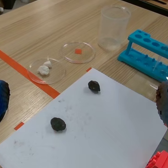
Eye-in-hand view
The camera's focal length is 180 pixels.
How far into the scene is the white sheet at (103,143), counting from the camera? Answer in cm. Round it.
33 cm.
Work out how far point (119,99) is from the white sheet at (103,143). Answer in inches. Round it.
4 in.
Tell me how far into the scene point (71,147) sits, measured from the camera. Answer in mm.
315 mm.
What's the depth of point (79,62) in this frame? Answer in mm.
475 mm.
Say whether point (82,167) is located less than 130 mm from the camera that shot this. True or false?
False.
